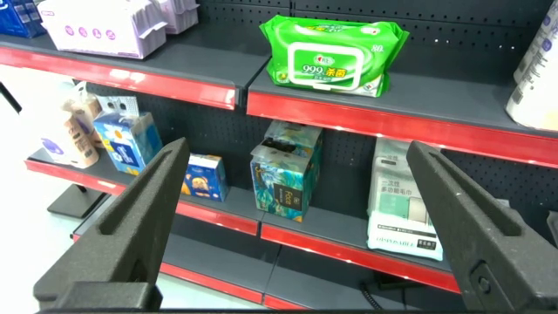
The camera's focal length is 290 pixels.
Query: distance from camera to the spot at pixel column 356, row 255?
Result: Approximately 702 mm.
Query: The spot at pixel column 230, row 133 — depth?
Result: Approximately 927 mm.
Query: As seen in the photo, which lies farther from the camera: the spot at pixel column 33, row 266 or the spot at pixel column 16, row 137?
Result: The spot at pixel column 16, row 137.
